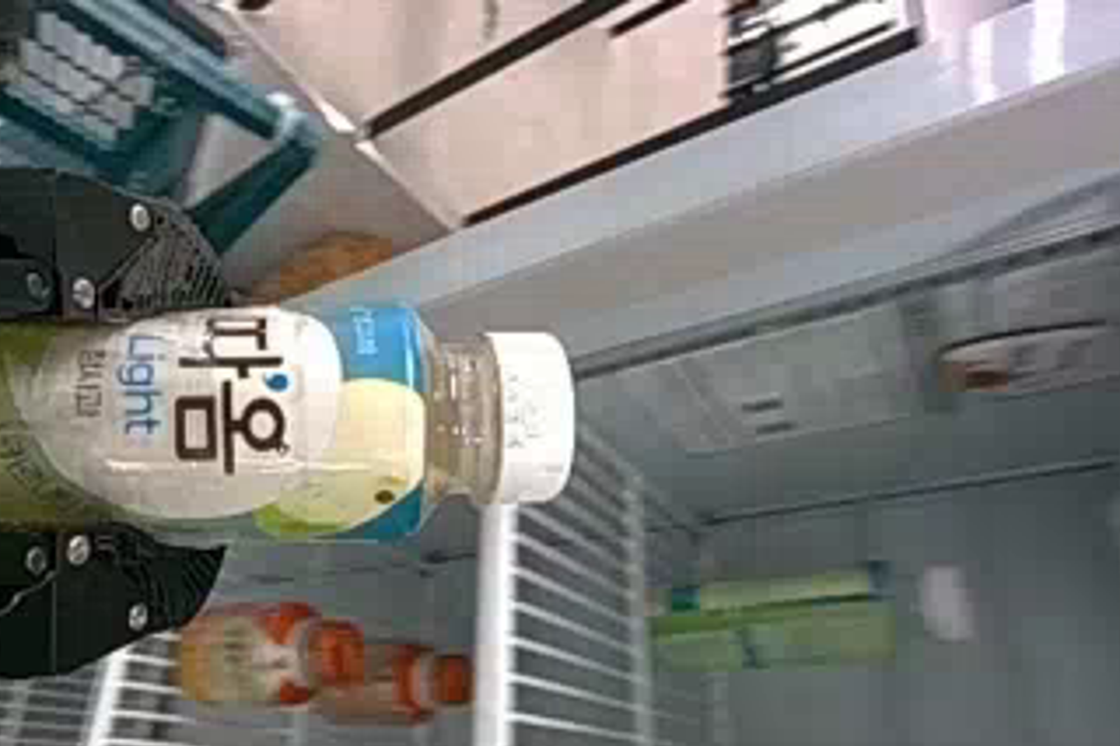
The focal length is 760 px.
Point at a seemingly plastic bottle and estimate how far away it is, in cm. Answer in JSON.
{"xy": [418, 681], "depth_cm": 57.3}
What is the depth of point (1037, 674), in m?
0.505
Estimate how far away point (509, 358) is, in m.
0.165
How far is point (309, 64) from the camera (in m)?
1.200
